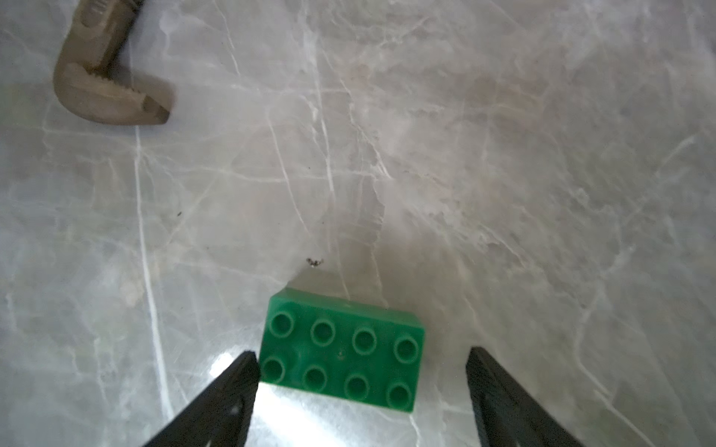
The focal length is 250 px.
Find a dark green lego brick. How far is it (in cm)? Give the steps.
Position in the image: (339, 348)
Edges: (264, 332), (419, 364)
Size in the image = sqrt((419 - 264)^2 + (364 - 332)^2) = 158 px
Real size: about 6.1 cm
Depth = focal length * real size / size in the image = 250 * 6.1 / 158 = 9.7 cm
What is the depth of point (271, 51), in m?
0.128
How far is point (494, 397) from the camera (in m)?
0.081
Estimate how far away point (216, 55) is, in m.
0.128
